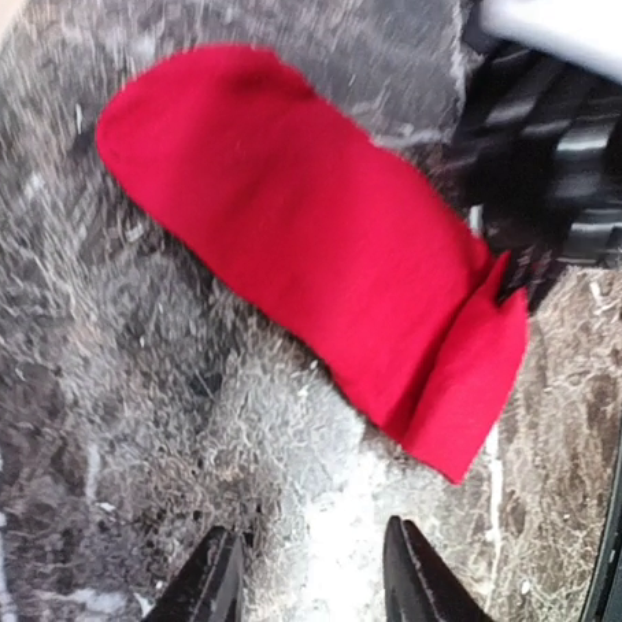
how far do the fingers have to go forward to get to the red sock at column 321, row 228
about 7.8 centimeters
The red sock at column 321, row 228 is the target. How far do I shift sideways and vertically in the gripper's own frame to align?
0.4 centimeters to the right and 4.5 centimeters up
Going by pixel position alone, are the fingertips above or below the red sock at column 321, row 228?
below
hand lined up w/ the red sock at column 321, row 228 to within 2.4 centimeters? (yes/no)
no
